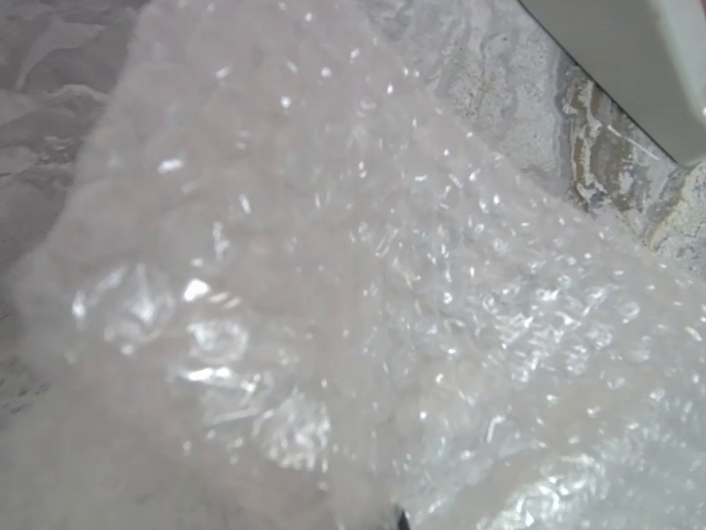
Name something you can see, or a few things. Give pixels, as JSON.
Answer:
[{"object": "clear bubbled plastic sheet", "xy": [305, 217]}]

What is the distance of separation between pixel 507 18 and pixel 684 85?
70 millimetres

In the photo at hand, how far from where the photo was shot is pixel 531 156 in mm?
180

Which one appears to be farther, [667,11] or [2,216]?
[2,216]

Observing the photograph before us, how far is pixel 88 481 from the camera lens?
17.4 cm

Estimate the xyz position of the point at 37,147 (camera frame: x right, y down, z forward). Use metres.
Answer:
(-0.117, -0.041, 0.173)

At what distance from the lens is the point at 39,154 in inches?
6.83

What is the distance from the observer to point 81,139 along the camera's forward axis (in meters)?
0.174

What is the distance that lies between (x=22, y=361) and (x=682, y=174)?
0.276 metres

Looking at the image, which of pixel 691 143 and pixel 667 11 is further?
pixel 691 143

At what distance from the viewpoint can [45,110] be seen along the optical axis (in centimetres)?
17.4

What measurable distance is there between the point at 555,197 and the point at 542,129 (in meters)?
0.027

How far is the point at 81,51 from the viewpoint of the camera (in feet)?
0.571

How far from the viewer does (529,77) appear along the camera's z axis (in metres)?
0.180

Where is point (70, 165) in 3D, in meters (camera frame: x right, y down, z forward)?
(-0.105, -0.035, 0.174)

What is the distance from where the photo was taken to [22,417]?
0.569 feet

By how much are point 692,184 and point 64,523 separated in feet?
0.940
